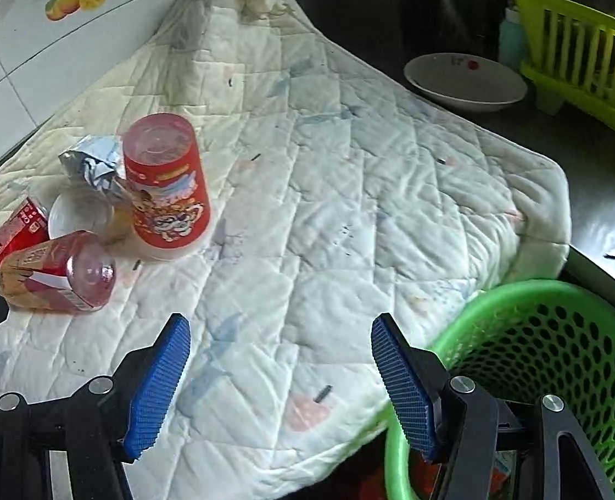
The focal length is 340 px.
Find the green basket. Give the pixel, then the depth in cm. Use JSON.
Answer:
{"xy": [554, 343], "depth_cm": 28.6}

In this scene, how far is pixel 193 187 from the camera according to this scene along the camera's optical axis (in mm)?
249

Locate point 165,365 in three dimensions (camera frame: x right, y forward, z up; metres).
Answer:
(-0.042, 0.091, -0.035)

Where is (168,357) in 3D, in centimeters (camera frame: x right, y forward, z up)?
(-4.2, 9.4, -3.3)

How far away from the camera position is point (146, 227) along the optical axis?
26.5 centimetres

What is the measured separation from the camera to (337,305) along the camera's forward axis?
9.67 inches

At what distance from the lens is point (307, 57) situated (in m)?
0.444

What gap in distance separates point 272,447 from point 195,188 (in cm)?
19.9

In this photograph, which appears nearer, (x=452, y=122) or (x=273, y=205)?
(x=273, y=205)

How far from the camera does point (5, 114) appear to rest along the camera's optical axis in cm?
32.9

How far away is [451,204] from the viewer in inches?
11.13

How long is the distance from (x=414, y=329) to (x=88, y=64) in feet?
1.840

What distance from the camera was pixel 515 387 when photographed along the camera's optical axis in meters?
0.371

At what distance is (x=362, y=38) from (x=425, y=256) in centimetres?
56.5

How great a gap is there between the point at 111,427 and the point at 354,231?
0.246 metres

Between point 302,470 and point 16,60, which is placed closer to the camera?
point 302,470

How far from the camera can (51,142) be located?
1.256ft

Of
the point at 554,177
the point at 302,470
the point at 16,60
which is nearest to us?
the point at 302,470
